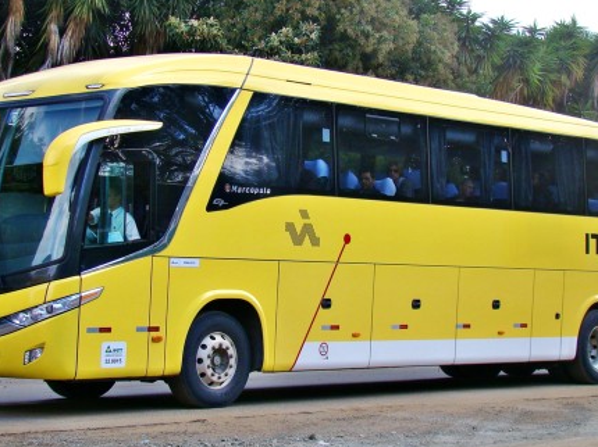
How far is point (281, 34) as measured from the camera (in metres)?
29.9

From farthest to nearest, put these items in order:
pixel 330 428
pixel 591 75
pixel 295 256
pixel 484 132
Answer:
pixel 591 75 > pixel 484 132 > pixel 295 256 > pixel 330 428

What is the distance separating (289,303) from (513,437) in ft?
12.1

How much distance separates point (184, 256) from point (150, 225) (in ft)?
1.78

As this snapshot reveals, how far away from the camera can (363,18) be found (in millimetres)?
31646

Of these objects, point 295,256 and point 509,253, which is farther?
point 509,253

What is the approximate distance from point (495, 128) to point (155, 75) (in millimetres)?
6165

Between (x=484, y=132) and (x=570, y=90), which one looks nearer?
(x=484, y=132)

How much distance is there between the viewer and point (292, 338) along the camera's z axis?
14.6 metres

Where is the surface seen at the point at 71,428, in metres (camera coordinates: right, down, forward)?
(-2.09, 1.88, 11.54)

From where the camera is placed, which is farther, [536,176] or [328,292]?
[536,176]

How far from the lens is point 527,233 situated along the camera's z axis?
59.0 feet

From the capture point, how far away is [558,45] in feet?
143

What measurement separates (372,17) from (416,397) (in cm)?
1726

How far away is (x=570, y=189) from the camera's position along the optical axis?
1881cm

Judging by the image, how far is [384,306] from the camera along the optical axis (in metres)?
15.7

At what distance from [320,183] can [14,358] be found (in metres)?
4.42

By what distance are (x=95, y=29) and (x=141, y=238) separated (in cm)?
1752

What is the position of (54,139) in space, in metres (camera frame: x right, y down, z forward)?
(-2.38, -0.82, 12.25)

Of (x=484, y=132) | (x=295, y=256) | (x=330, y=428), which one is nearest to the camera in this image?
(x=330, y=428)

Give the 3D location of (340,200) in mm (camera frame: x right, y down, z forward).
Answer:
(495, -277, 15113)

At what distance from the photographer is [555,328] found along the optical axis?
729 inches

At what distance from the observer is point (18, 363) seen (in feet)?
40.0
